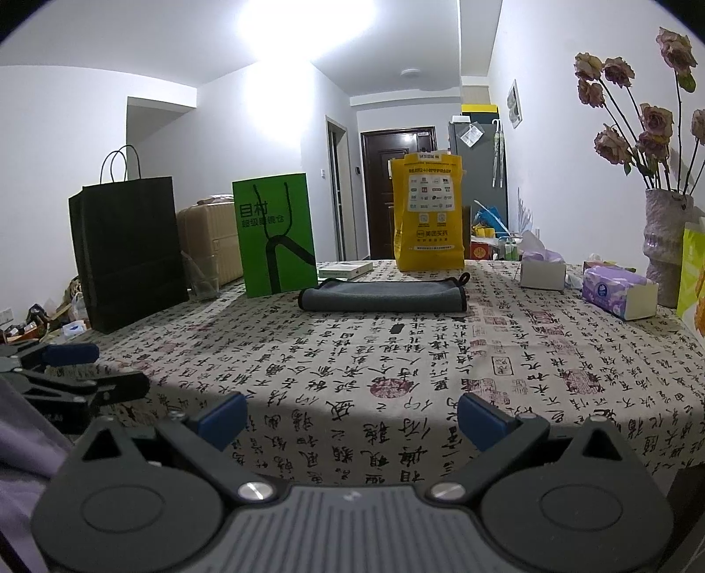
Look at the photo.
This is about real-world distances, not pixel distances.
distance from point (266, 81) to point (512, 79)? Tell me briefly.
The distance separating point (266, 81) and point (512, 79) is roughly 2.47 m.
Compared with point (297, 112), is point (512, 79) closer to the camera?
yes
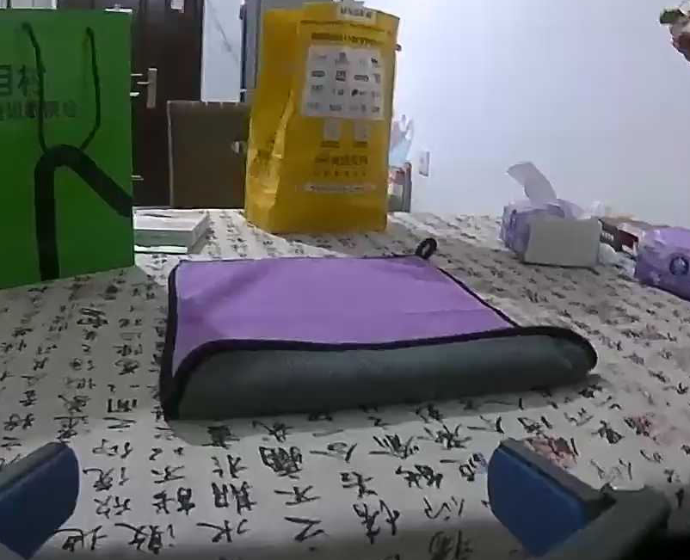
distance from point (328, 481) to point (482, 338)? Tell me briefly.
The distance separating point (328, 481) and point (482, 338) is roughly 0.17 m.
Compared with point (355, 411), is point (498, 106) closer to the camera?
no
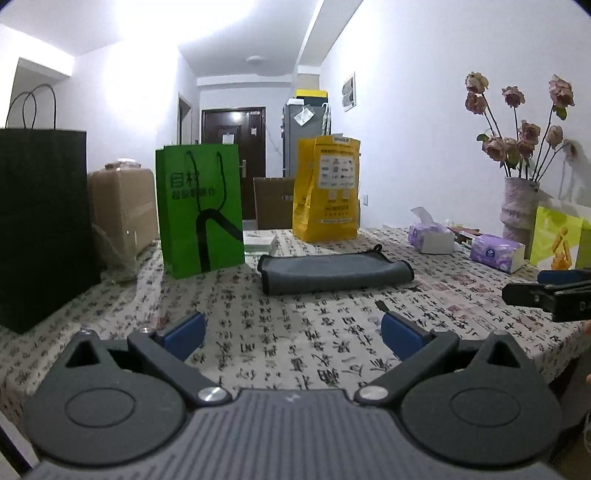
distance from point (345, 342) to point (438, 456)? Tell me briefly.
The distance separating point (345, 342) and point (438, 456) is roughly 0.32 m.
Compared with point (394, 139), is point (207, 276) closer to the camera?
yes
